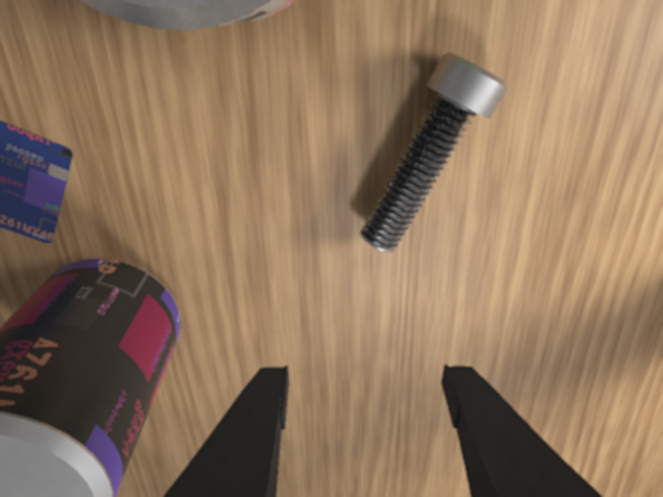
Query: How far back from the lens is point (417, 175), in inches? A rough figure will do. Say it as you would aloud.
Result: Eight inches
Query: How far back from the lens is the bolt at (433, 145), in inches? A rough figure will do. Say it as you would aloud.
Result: Eight inches
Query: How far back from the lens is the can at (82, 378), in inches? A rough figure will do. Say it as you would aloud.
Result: Seven inches
